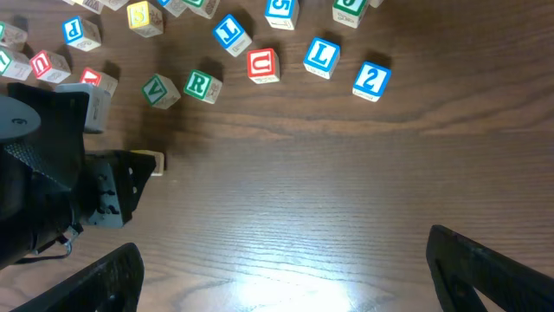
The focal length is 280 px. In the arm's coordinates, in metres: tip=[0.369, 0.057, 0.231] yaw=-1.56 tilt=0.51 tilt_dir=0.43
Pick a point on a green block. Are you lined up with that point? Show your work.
Green block: at (196, 87)
Going straight down, the gripper lands at: (320, 191)
Gap right in the image ≈ -0.142 m
Gap up in the image ≈ 0.121 m
Image right, in the arm's axes = (cos(yaw), sin(yaw)) = (cos(-1.56), sin(-1.56)) = (0.011, -1.000)
Image up, in the arm's axes = (-sin(yaw), cos(yaw)) = (1.000, 0.011)
Move = gap right * image right + gap up * image up = -0.142 * (0.011, -1.000) + 0.121 * (1.000, 0.011) = (0.119, 0.143) m
Target = tip + move = (0.369, 0.057) + (0.119, 0.143) = (0.488, 0.200) m
Length of the move = sqrt(0.119^2 + 0.143^2) = 0.186 m
Lined up (within 0.02 m)? 0.186 >= 0.02, so no
